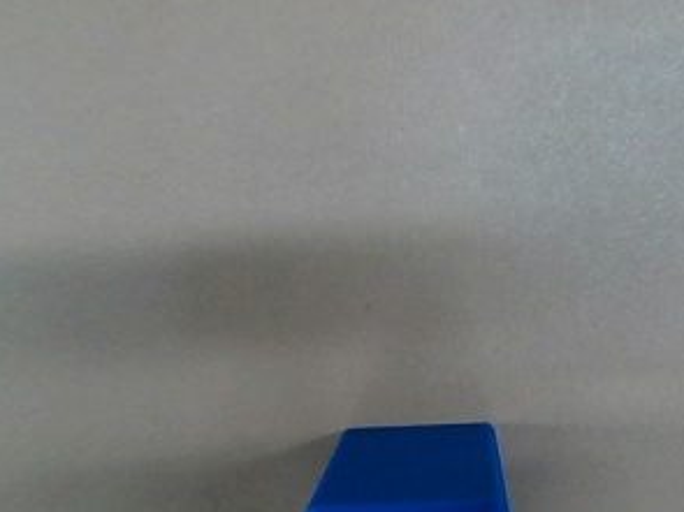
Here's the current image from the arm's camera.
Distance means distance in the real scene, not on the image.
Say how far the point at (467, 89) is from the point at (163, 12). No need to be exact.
About 9 cm.

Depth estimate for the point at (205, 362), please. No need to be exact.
About 27 cm.

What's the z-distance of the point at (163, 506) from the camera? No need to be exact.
About 28 cm.

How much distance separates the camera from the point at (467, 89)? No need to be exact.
About 26 cm.

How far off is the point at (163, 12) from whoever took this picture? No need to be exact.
About 27 cm.

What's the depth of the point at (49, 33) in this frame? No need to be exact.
About 27 cm.

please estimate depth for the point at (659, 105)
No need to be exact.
About 25 cm.

